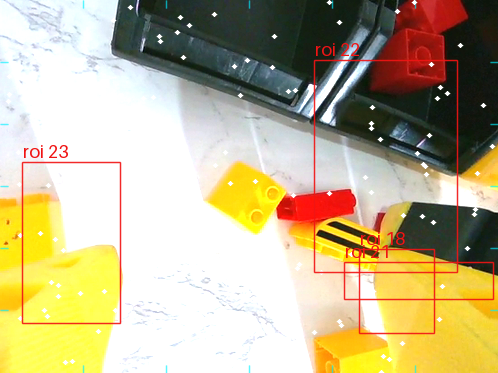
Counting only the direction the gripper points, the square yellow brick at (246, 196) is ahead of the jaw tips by 4in.
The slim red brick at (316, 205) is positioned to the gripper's right.
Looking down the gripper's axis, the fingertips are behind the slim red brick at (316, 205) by 4in.
